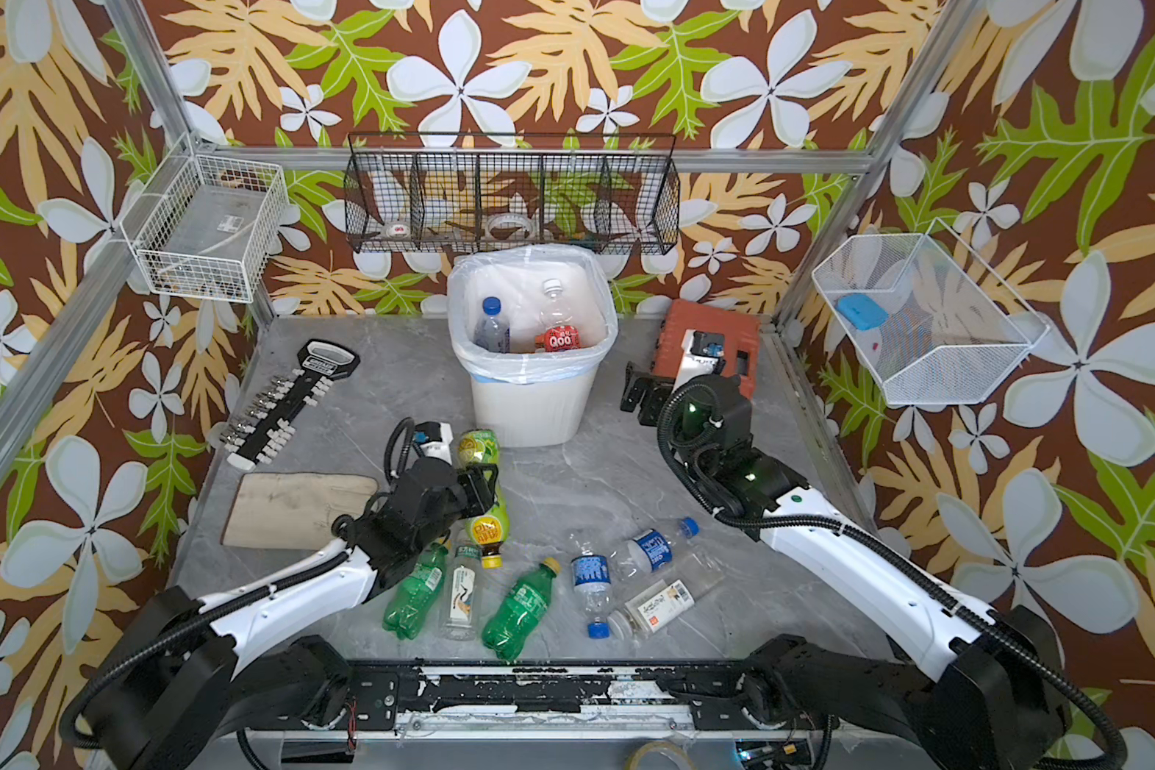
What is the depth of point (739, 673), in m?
0.776
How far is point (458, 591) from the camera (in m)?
0.795
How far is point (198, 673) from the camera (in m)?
0.416
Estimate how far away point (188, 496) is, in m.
0.965
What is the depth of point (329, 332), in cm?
121.2
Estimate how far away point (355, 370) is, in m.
1.141
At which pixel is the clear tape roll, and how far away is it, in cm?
(506, 223), 99.7 cm
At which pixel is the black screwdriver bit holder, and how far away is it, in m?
(251, 441), 1.014 m
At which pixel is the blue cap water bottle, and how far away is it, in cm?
(651, 550), 84.3 cm
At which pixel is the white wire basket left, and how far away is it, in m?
(204, 227), 0.865 m
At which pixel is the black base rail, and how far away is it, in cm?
(401, 698), 76.3 cm
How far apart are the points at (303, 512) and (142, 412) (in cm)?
29.4
